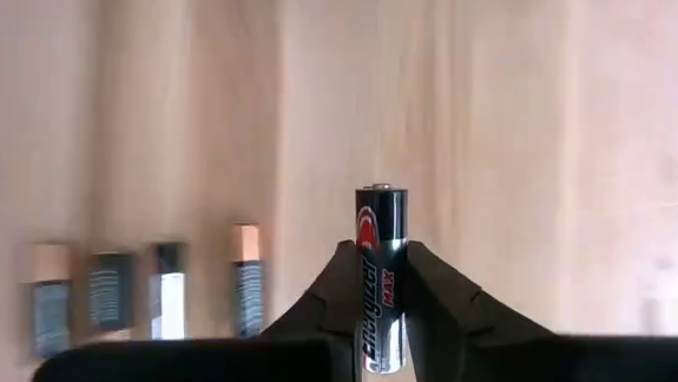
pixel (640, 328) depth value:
18.0 centimeters.
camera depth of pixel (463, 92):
18.2 centimeters.
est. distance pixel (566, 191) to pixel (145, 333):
20.8 centimeters.
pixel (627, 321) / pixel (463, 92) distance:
13.7 centimeters.
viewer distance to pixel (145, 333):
17.4 centimeters.
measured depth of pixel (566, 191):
18.1 centimeters.
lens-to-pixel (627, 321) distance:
18.0 centimeters.
